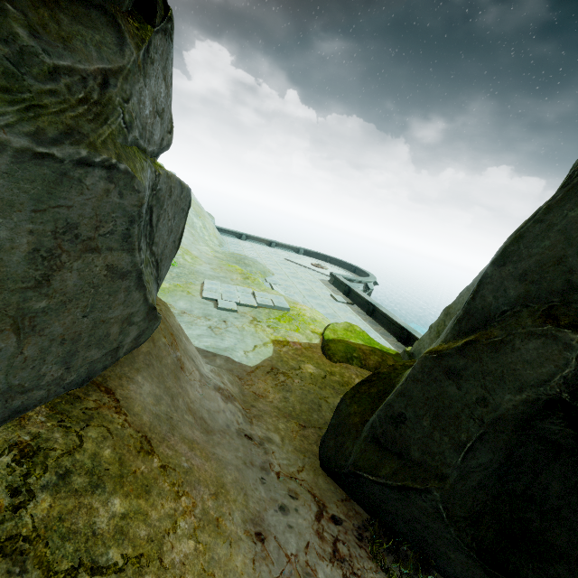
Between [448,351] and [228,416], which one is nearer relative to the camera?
[448,351]

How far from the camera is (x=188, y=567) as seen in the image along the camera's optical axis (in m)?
2.67

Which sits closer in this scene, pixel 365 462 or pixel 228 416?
pixel 365 462

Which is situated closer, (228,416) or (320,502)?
(320,502)

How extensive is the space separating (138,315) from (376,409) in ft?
15.8

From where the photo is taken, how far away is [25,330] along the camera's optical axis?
2.03 m

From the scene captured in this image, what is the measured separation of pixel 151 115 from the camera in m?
2.55

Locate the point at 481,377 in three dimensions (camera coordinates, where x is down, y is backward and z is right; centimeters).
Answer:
(115, -379, 253)

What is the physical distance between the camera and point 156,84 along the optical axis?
2.56 metres

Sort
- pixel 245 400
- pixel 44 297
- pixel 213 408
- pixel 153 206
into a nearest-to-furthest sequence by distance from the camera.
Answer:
pixel 44 297 < pixel 153 206 < pixel 213 408 < pixel 245 400

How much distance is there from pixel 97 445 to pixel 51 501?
1.79 feet

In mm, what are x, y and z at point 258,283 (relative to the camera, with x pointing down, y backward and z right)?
(-344, -16922, -1772)

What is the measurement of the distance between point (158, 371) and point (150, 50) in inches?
148

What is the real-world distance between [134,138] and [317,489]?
5.61 metres

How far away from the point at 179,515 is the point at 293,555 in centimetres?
167

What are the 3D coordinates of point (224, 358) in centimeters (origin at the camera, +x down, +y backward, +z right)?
(197, -813, -182)

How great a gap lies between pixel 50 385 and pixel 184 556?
2009 mm

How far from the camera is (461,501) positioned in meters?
3.89

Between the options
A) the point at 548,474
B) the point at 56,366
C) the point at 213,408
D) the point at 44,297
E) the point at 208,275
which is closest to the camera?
the point at 44,297

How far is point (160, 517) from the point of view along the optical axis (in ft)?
9.11

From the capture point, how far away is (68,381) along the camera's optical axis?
2574 mm

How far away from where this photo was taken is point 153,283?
352 cm

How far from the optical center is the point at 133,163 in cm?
215
